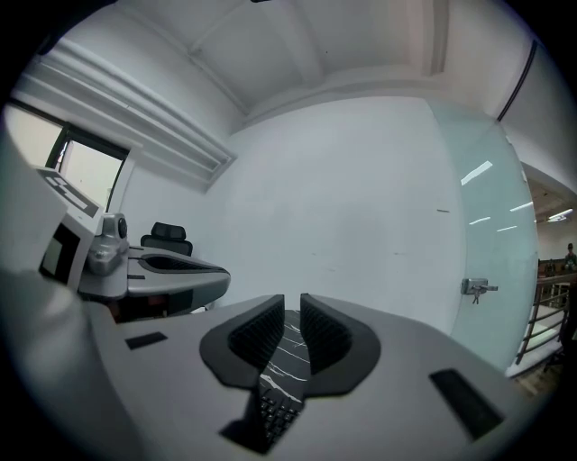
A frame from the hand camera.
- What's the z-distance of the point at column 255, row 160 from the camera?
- 1.33 m
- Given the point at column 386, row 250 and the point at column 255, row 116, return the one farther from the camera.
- The point at column 255, row 116
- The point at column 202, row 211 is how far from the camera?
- 1.62 m
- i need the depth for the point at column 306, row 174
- 1.00 m
